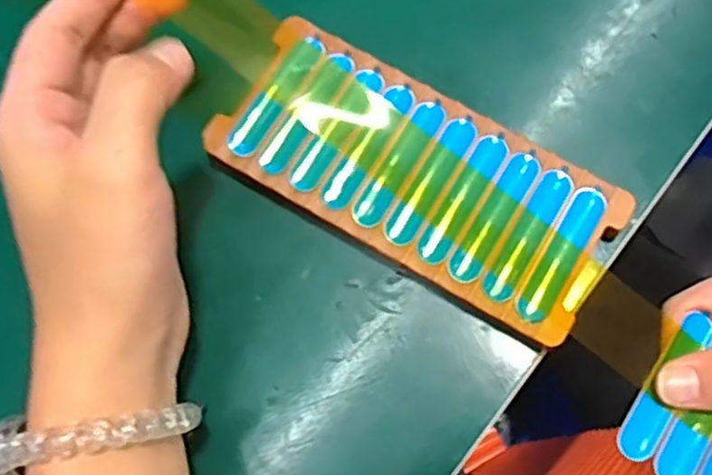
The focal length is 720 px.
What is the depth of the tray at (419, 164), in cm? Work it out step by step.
Opposite edges: (253, 83), (601, 277)
Actual span ≈ 17.4 cm
Span in pixels = √((601 − 253)² + (277 − 83)²) = 398 px
Distance from the camera = focal length × actual span ÷ span in pixels = 720 × 17.4 ÷ 398 = 31.5 cm
